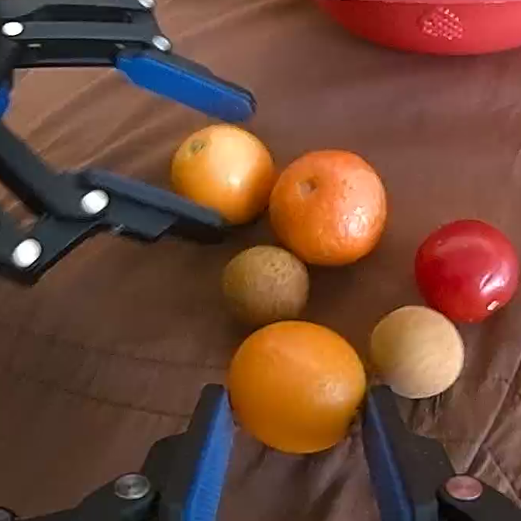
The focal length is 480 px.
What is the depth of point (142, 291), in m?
0.181
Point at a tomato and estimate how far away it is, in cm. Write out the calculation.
Location: (464, 263)
Endpoints: (438, 228), (494, 310)
Apparent size = sqrt((494 - 438)^2 + (310 - 228)^2) = 99 px
Real size ≈ 2.9 cm
Distance = focal length * real size / apparent size = 480 * 2.9 / 99 = 14.1 cm
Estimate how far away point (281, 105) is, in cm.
21.2
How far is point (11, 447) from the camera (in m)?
0.163
